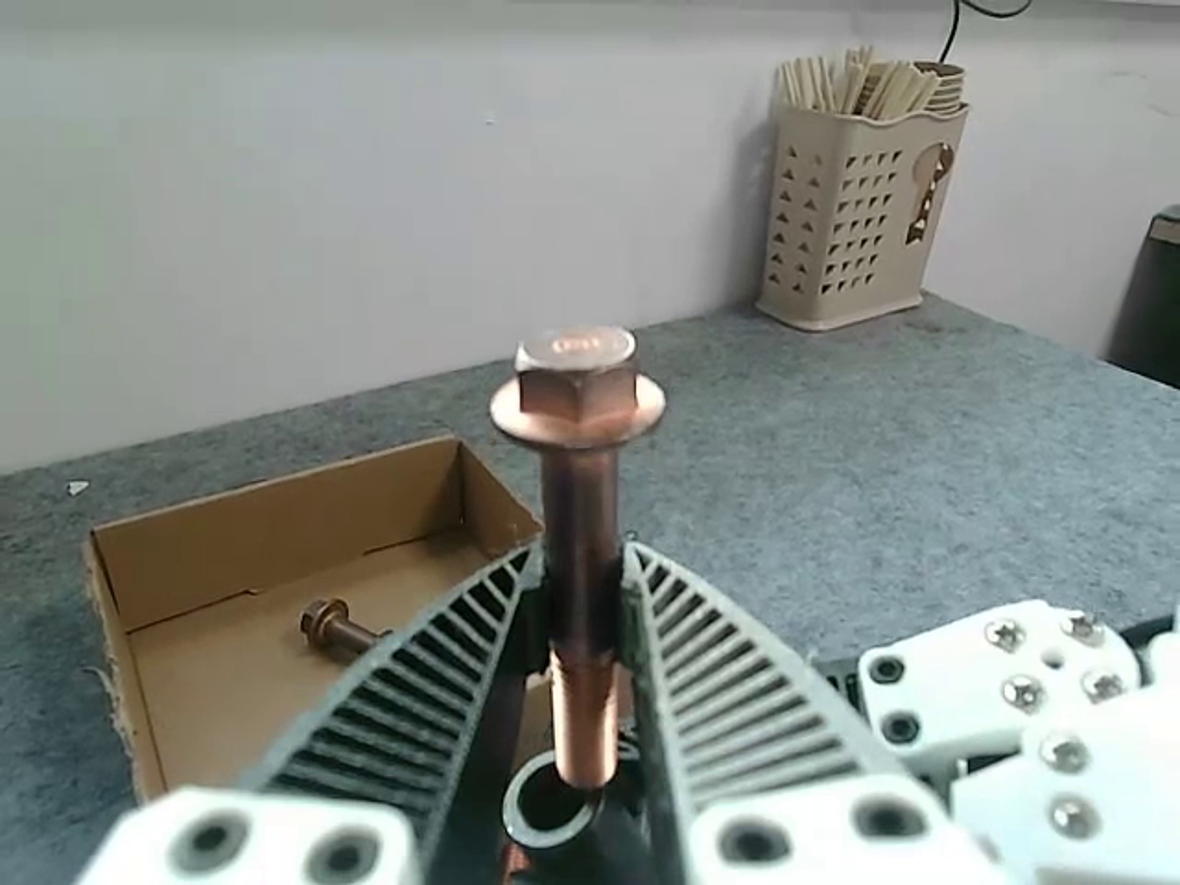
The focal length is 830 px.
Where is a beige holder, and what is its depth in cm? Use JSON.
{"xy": [858, 185], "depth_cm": 60.0}
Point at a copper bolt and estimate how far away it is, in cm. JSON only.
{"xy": [576, 480], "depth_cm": 10.7}
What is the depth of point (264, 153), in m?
0.433
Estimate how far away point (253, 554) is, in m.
0.353
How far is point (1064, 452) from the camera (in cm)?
51.6
